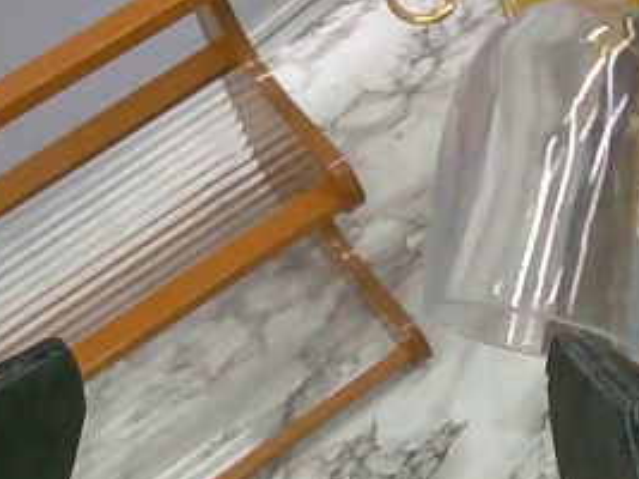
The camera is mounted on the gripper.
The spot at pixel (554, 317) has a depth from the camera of 0.216m.
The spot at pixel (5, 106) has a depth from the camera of 0.384m.
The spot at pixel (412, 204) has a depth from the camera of 0.672m.
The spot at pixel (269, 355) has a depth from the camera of 0.632m.
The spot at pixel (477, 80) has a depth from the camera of 0.244m.
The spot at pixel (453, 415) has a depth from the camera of 0.587m.
